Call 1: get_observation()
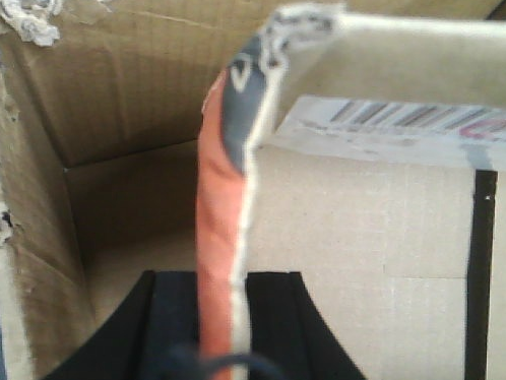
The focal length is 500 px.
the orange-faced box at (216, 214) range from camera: 88 mm
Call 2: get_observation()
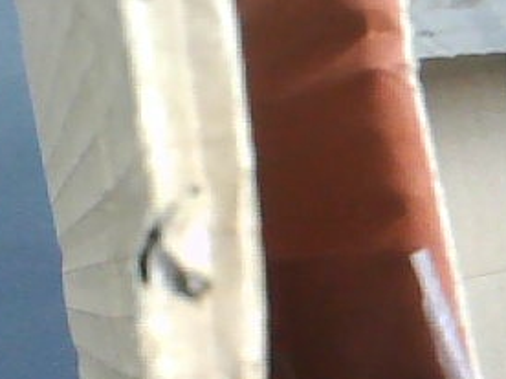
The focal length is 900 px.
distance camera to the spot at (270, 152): 134 mm
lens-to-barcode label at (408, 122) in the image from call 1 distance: 129 mm
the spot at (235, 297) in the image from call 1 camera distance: 79 mm
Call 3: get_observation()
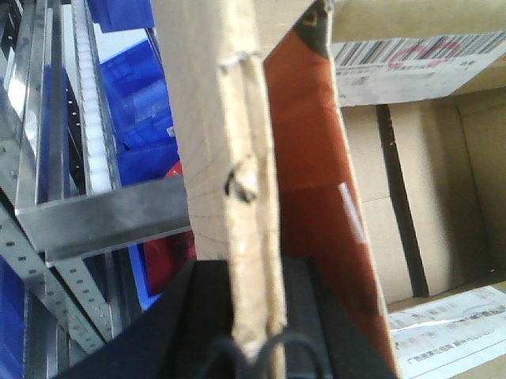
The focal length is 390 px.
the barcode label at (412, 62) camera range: 233 mm
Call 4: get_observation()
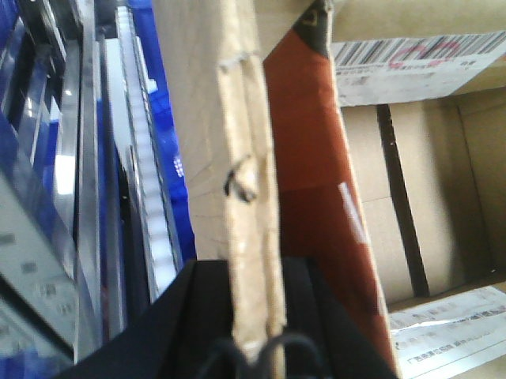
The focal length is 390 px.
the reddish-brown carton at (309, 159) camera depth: 131 mm
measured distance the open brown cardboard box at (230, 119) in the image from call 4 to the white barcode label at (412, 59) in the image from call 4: 191 mm
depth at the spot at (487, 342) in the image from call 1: 297 mm
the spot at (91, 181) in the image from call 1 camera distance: 342 mm
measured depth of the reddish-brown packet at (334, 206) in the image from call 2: 123 mm
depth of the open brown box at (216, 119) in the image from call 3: 86 mm
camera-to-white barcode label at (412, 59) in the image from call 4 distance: 230 mm
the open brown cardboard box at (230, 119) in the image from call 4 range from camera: 77 mm
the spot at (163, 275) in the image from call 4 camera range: 454 mm
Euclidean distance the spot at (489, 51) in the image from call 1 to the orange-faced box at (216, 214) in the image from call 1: 55 mm
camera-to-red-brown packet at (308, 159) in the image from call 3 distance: 133 mm
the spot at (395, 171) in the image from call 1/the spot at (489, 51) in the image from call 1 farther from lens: The spot at (395, 171) in the image from call 1
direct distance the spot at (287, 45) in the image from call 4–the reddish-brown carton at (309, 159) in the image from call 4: 39 mm
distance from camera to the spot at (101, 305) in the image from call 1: 329 mm
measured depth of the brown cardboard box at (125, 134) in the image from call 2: 90 mm
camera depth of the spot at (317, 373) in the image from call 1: 76 mm
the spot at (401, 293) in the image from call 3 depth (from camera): 291 mm
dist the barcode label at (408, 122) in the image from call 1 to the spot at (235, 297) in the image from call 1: 73 mm
